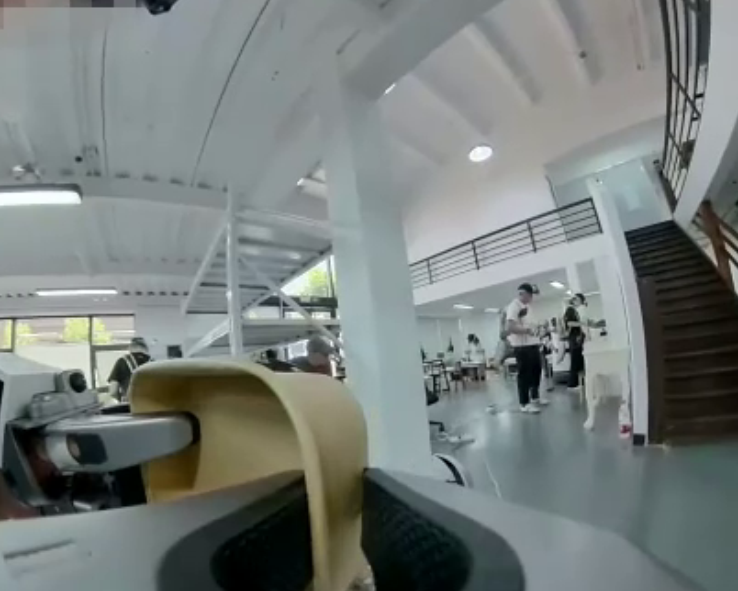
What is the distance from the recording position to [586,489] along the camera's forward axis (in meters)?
1.200

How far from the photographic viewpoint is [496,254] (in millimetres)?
6350

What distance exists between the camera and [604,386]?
2902 millimetres

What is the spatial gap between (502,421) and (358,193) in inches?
117.95

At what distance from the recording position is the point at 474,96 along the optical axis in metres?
5.206

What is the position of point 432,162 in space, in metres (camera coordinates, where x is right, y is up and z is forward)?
(1.675, 3.537, 7.166)

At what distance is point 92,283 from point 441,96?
23.626 ft

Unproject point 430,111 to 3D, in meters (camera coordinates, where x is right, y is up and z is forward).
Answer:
(1.310, 3.911, 5.472)

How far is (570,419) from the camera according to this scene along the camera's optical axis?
8.157ft

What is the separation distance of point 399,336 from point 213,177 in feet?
7.370

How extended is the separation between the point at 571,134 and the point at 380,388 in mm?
7100

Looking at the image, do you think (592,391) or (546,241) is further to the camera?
(546,241)

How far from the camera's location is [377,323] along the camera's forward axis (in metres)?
1.043

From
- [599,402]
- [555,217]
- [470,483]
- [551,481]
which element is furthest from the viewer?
[555,217]

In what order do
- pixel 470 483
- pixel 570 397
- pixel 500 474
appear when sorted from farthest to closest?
pixel 570 397 > pixel 500 474 > pixel 470 483

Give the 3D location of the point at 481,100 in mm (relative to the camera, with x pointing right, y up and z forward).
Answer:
(2401, 4206, 5308)

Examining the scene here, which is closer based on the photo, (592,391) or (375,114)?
(375,114)

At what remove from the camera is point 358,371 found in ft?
3.587

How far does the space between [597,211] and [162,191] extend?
6.978 m

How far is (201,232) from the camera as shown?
3.140 metres

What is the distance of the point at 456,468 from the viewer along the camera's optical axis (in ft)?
3.762

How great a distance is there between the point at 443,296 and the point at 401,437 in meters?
6.755
